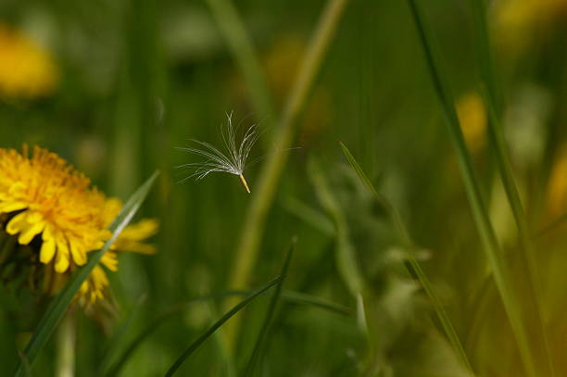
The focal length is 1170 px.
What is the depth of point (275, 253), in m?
0.31
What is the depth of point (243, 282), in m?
0.28
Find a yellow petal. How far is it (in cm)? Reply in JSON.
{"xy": [61, 254], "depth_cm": 20.3}
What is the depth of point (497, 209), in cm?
29.0
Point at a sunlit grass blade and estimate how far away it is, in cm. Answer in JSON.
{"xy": [411, 257], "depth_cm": 20.9}
